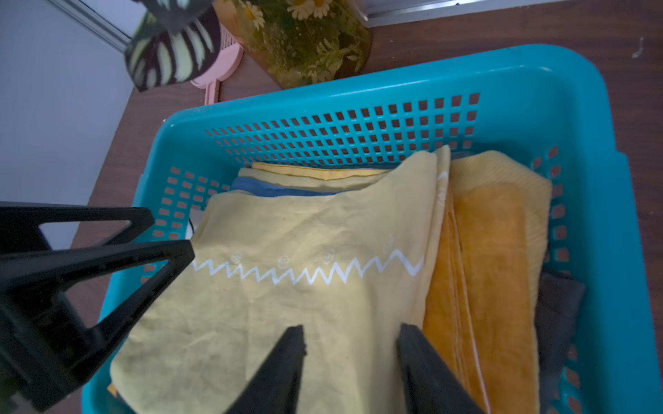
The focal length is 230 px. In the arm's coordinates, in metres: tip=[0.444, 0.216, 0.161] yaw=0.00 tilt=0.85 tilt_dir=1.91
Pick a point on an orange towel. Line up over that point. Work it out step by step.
Orange towel: pixel (491, 269)
Spot straight below the gripper: (337, 340)
Error right in the picture ≈ 0.071 m
Error up in the picture ≈ 0.029 m
Picture right, in the arm's axes = (cos(yaw), sin(yaw)) = (cos(0.00), sin(0.00)) = (1.000, 0.000)
Picture up, in the arm's axes = (-sin(yaw), cos(yaw)) = (0.000, 1.000)
Move = error right * picture right + error up * picture up = 0.071 * (1.000, 0.000) + 0.029 * (0.000, 1.000) = (0.071, 0.029) m
Goal = tip + move = (0.444, 0.216) + (0.071, 0.029) = (0.515, 0.245) m
Distance to move = sqrt(0.071^2 + 0.029^2) = 0.077 m
Lined up before the move (within 0.02 m)? 0.077 >= 0.02, so no
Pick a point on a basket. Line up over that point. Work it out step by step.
Basket: pixel (358, 89)
Spot straight below the gripper: (337, 340)
Error right in the picture ≈ 0.005 m
Error up in the picture ≈ 0.138 m
Picture right, in the arm's axes = (cos(yaw), sin(yaw)) = (cos(0.00), sin(0.00)) = (1.000, 0.000)
Picture up, in the arm's axes = (-sin(yaw), cos(yaw)) = (0.000, 1.000)
Move = error right * picture right + error up * picture up = 0.005 * (1.000, 0.000) + 0.138 * (0.000, 1.000) = (0.005, 0.138) m
Goal = tip + move = (0.444, 0.216) + (0.005, 0.138) = (0.449, 0.354) m
Distance to move = sqrt(0.005^2 + 0.138^2) = 0.138 m
Lined up before the move (within 0.02 m)? 0.138 >= 0.02, so no
